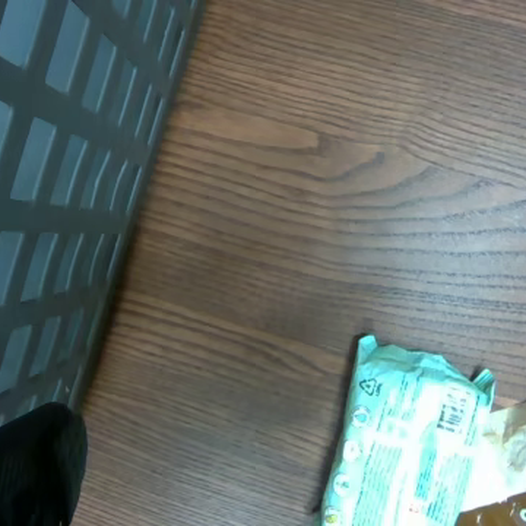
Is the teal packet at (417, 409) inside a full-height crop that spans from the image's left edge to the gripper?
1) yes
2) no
2)
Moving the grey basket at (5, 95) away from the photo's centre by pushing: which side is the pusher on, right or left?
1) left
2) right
2)
